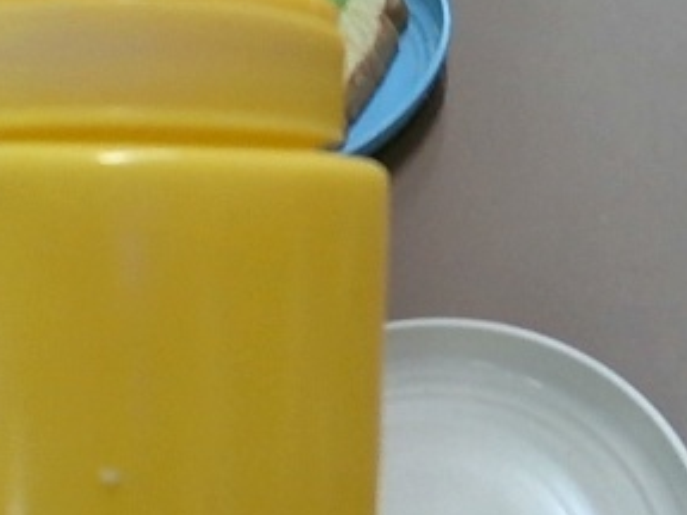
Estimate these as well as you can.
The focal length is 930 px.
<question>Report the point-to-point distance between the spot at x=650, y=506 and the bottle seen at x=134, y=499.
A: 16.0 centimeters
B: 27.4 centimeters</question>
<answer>B</answer>
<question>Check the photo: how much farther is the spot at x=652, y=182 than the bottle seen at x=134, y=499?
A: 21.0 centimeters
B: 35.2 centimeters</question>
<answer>B</answer>
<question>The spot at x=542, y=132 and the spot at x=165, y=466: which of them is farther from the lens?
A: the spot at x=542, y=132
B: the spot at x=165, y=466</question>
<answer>A</answer>
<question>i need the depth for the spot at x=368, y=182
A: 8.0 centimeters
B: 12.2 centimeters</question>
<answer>A</answer>
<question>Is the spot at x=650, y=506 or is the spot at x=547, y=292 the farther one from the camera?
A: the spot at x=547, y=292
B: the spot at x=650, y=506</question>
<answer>A</answer>
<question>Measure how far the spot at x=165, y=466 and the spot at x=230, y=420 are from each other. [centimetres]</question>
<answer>0.6 centimeters</answer>
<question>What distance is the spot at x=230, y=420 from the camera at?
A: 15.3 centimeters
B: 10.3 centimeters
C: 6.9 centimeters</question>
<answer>C</answer>
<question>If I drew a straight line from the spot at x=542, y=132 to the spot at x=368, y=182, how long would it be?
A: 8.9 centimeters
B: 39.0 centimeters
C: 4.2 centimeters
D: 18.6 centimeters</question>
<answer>B</answer>
